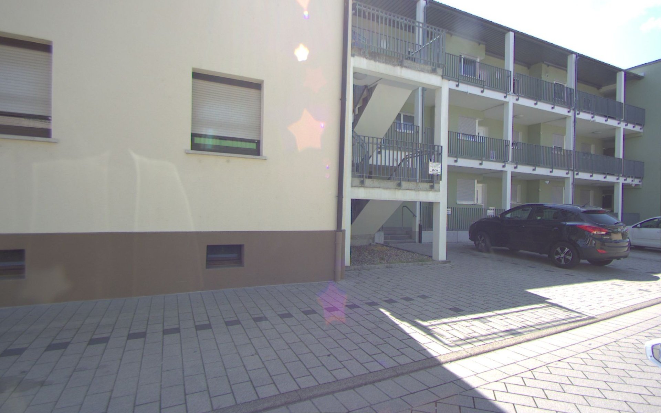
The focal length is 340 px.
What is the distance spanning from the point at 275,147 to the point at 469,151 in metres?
10.7

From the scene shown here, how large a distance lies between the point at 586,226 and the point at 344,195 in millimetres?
6214

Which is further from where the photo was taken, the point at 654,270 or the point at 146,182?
the point at 654,270

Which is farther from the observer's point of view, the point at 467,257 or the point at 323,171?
the point at 467,257

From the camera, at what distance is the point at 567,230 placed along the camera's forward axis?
8.86 meters

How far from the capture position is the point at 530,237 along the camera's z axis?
973 centimetres

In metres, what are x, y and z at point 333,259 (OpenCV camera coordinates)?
(0.01, 0.96, 6.72)

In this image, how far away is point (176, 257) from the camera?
5472 mm

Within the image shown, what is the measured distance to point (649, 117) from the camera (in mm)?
20203

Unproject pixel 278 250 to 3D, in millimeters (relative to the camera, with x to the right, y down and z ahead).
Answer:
(-1010, 736, 6281)

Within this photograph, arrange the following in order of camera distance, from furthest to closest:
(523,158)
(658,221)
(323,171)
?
1. (523,158)
2. (658,221)
3. (323,171)

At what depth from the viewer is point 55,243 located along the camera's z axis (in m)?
4.82

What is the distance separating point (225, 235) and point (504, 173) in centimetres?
1390

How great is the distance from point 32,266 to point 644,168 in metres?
28.0

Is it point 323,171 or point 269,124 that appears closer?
point 269,124

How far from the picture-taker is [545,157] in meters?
19.3

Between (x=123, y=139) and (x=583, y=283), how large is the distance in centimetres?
877

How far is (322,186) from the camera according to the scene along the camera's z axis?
6.65 metres

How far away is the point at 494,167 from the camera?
16.0 meters

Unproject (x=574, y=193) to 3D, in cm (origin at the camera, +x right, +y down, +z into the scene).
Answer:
(1552, -95, 2180)

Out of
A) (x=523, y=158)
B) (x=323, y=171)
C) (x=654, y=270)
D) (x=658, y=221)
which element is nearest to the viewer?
(x=323, y=171)

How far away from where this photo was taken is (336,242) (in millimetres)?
6723

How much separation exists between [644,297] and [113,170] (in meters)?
9.11
